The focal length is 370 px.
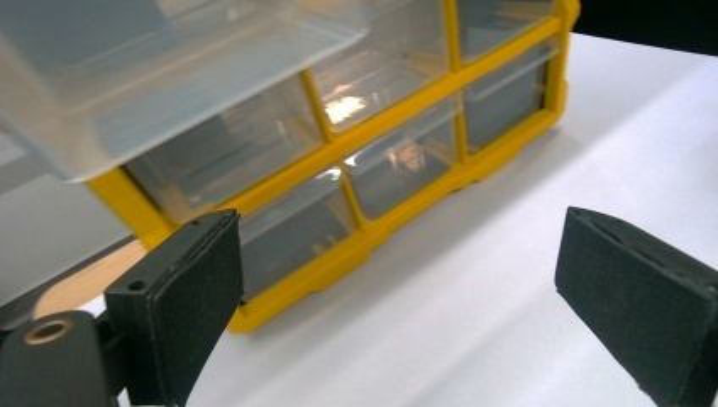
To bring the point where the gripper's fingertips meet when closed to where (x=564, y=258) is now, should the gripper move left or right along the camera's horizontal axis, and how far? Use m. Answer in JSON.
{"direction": "right", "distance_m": 0.041}

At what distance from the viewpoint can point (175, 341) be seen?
6.6cm

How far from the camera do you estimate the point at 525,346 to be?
24.6 centimetres

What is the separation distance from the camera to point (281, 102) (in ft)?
0.760

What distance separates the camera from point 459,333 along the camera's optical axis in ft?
0.865

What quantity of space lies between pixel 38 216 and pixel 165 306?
5.000 ft

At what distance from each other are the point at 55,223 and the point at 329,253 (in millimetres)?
1360

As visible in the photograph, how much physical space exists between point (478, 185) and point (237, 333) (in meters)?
0.262

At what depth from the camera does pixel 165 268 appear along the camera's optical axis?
0.067 meters

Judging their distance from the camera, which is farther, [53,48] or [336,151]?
[336,151]

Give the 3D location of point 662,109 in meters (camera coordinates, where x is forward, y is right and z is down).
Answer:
(0.379, 0.318, -0.097)

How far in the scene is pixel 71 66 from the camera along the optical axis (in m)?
0.168

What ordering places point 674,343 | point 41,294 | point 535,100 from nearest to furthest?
point 674,343 → point 535,100 → point 41,294

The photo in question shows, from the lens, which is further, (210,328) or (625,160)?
(625,160)

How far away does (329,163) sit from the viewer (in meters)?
0.265

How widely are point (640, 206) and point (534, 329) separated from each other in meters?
0.150

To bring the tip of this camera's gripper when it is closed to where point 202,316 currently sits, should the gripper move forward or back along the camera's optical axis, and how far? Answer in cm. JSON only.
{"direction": "back", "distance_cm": 3.7}

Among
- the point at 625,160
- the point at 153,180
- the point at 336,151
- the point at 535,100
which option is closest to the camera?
the point at 153,180

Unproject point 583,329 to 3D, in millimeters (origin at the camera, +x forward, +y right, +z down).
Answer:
(244, 151, 85)

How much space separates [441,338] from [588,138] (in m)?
0.267

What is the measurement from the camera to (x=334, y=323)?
294 millimetres

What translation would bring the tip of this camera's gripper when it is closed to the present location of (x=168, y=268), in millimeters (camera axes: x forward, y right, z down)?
(-45, -46, 6)

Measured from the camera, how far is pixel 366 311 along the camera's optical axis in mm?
295

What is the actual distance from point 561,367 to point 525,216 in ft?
0.434

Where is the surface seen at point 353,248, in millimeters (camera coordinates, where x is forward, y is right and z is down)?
(315, -5, 39)

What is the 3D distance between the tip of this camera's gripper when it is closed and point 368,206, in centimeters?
20.5
